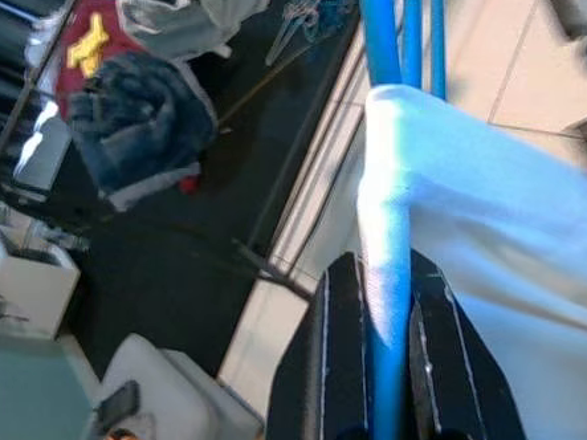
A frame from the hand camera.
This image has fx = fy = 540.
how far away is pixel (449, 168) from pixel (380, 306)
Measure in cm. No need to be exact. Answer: approximately 3cm
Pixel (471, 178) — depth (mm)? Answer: approximately 105mm
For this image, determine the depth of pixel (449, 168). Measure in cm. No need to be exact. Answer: approximately 10cm
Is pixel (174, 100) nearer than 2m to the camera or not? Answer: yes
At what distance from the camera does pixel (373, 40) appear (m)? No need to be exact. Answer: approximately 0.09m
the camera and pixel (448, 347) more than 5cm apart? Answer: yes
